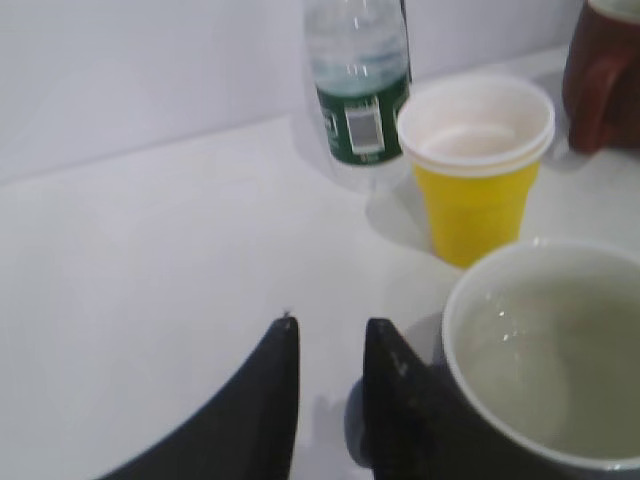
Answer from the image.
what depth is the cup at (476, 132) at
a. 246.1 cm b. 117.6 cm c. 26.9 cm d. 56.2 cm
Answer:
c. 26.9 cm
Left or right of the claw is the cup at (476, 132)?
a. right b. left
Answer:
a. right
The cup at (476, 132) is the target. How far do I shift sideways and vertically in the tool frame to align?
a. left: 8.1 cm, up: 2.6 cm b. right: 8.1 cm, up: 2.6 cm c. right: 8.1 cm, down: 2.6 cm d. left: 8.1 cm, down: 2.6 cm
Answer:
b. right: 8.1 cm, up: 2.6 cm
